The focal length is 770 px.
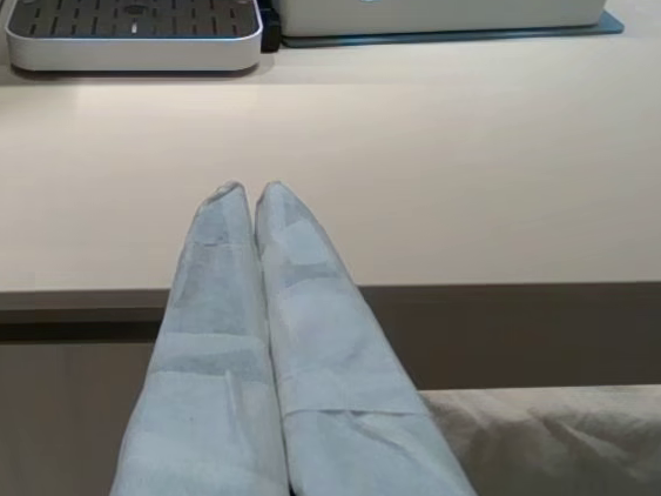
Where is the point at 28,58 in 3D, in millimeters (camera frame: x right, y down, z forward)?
(-217, -137, 522)

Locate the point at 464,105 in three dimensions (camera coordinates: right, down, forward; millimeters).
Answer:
(91, -101, 570)

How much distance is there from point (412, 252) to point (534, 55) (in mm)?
279

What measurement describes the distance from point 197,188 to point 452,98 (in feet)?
0.710

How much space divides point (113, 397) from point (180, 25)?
0.283 m

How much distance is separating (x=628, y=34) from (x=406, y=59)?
20.5cm

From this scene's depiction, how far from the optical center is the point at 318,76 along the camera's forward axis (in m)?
0.577

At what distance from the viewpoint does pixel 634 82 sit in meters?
0.627

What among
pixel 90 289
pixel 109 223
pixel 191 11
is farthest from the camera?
pixel 191 11

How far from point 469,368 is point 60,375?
0.241 meters

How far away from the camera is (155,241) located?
0.417 meters

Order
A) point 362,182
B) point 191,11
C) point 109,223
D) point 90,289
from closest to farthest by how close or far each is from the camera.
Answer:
point 90,289 < point 109,223 < point 362,182 < point 191,11

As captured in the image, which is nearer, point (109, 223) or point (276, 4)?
point (109, 223)

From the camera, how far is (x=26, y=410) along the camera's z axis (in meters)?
0.427

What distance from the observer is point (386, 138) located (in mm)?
526

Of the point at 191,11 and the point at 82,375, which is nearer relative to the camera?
the point at 82,375

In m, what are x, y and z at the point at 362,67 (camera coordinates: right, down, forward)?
(0.021, -0.137, 0.597)

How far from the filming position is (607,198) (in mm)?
505

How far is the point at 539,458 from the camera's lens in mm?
781

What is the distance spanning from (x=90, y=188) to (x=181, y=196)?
55 mm

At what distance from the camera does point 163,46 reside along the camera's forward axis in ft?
1.774

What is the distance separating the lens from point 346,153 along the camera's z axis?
1.660ft

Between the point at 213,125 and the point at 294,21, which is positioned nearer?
the point at 213,125
